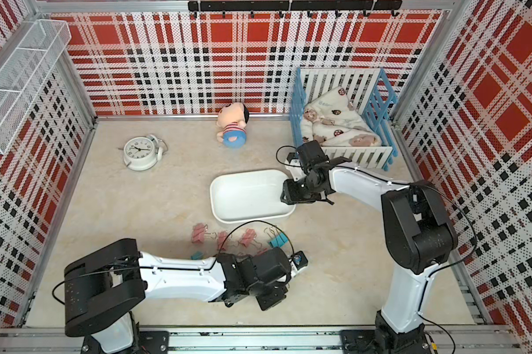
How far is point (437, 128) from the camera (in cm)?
104.3
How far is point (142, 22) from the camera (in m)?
0.98
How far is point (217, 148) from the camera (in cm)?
113.7
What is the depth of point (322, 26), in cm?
100.4
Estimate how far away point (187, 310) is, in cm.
81.2
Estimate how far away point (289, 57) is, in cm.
109.7
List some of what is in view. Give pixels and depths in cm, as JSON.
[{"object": "white alarm clock", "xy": [141, 153], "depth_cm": 107.5}, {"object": "black hook rail", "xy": [194, 7], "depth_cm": 89.9}, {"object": "aluminium front rail", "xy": [479, 348], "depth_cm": 76.1}, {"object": "blue white toy crib", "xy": [351, 113], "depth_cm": 118.3}, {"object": "pink baby doll toy", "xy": [233, 117], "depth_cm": 113.1}, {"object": "printed crib blanket", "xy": [332, 119], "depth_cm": 119.1}]
